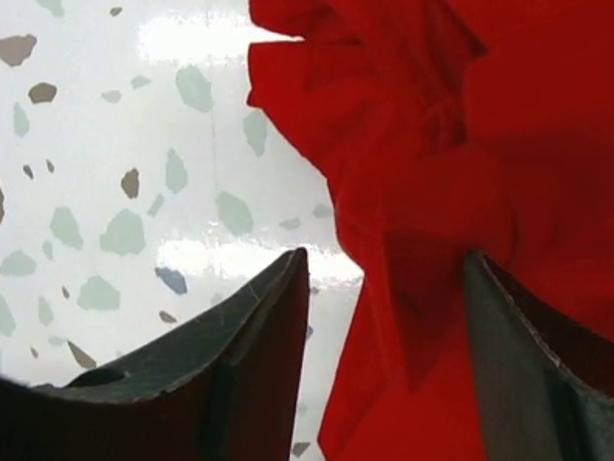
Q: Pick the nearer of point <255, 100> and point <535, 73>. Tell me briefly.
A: Point <535, 73>, I think.
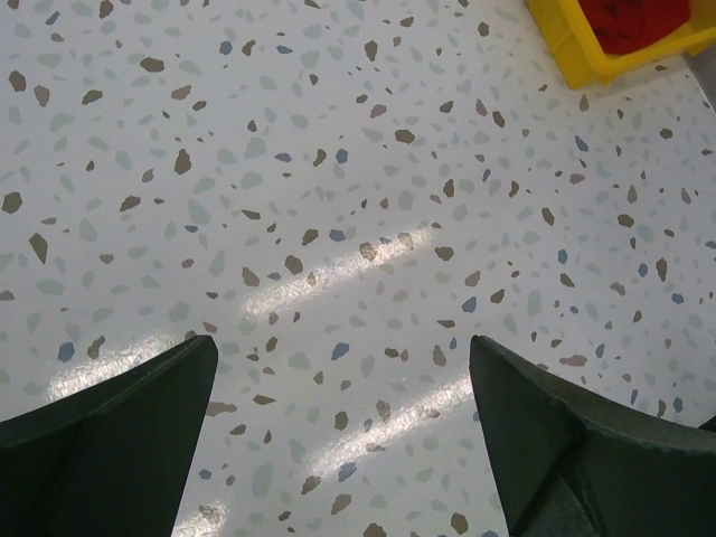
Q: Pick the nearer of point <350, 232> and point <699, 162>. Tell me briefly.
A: Point <350, 232>, I think.
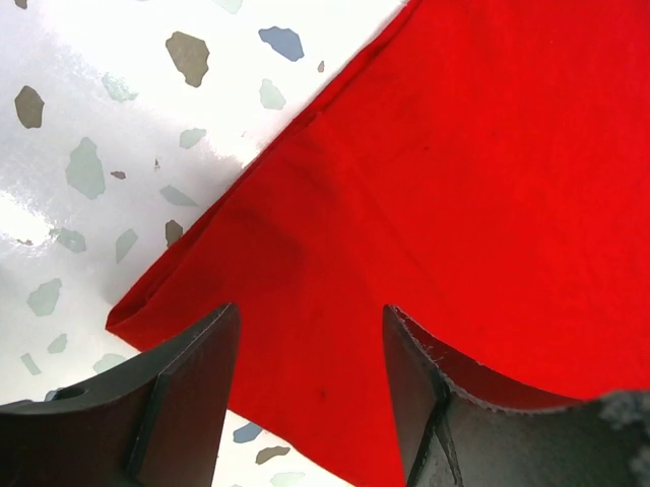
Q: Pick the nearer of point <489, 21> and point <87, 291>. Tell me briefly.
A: Point <87, 291>, I think.
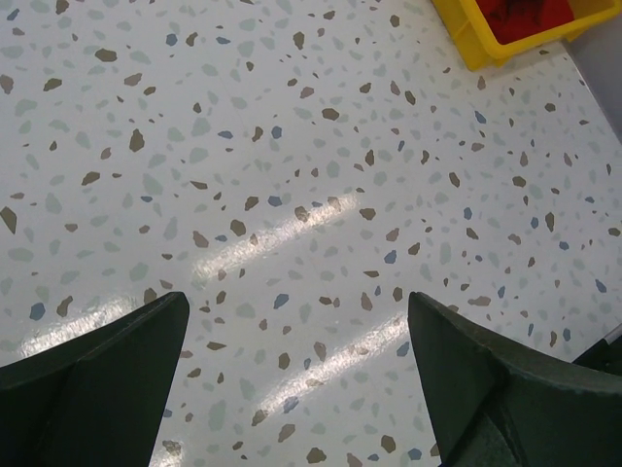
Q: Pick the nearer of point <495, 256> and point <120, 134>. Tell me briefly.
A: Point <120, 134>, I think.
